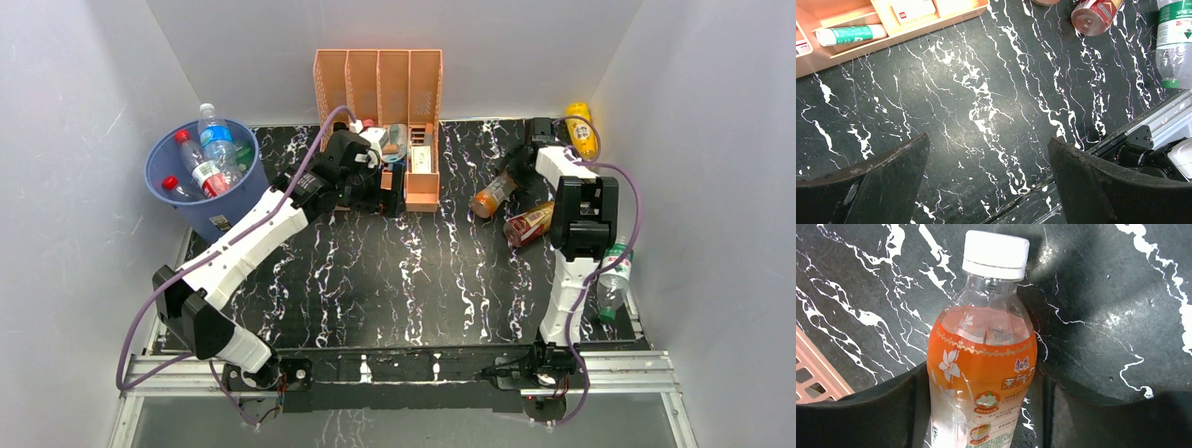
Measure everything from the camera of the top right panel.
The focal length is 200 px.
Q: The green-labelled tube at [850, 33] width?
A: 2.0 cm.
